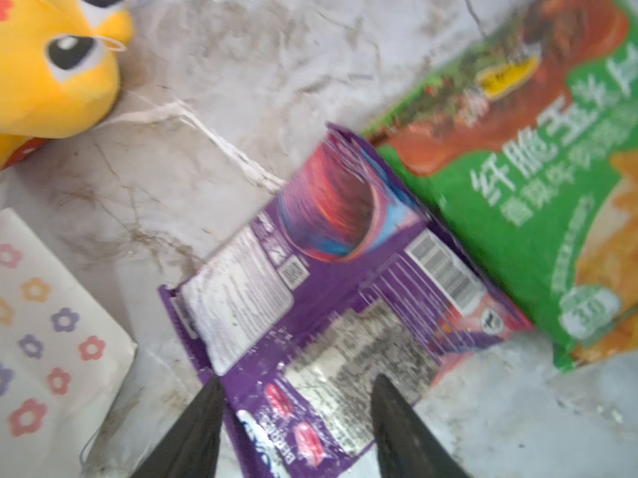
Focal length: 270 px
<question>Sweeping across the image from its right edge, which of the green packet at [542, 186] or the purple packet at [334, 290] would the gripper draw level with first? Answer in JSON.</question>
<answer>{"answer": "the green packet"}</answer>
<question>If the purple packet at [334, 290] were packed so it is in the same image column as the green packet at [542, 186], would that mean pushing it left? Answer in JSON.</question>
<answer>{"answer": "no"}</answer>
